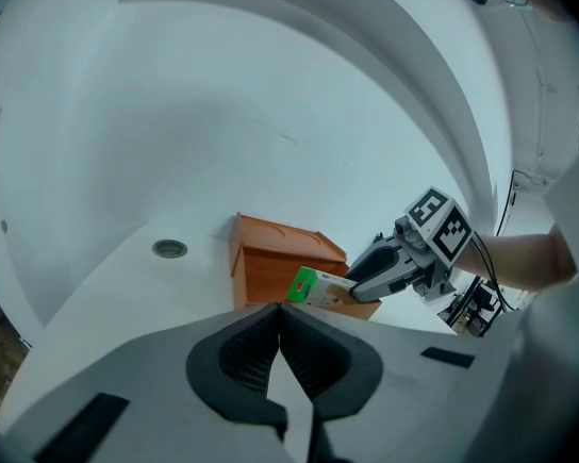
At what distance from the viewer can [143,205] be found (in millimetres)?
311

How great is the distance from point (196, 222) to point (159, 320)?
10.58 inches

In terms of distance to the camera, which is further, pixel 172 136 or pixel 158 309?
pixel 172 136

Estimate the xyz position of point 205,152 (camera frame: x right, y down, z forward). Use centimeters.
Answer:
(-19.2, -18.3, 32.0)

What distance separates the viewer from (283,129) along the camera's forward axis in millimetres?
355

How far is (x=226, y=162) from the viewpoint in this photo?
0.344m

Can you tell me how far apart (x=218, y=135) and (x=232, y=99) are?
92 mm

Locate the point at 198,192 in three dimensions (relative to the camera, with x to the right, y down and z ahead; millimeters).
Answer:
(-220, -95, 348)

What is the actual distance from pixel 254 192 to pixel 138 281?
0.312 metres

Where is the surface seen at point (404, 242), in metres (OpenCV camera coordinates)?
(0.179, 0.017, 0.222)

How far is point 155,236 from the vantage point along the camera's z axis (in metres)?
0.305

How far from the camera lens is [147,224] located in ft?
1.081

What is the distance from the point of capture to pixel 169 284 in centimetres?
21.7

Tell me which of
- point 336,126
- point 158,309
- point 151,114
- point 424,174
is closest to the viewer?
point 158,309

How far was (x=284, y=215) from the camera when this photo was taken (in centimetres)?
44.5

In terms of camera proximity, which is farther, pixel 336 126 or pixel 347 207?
pixel 347 207

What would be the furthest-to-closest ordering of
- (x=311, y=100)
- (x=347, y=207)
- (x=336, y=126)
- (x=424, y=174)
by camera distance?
1. (x=424, y=174)
2. (x=347, y=207)
3. (x=336, y=126)
4. (x=311, y=100)

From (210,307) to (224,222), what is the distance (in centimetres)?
23.4

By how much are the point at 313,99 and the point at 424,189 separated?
66.2 centimetres

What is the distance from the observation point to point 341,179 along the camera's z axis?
460 millimetres

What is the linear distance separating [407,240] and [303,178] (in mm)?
294

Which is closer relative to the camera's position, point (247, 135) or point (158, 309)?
point (158, 309)

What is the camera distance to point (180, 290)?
21.9 centimetres
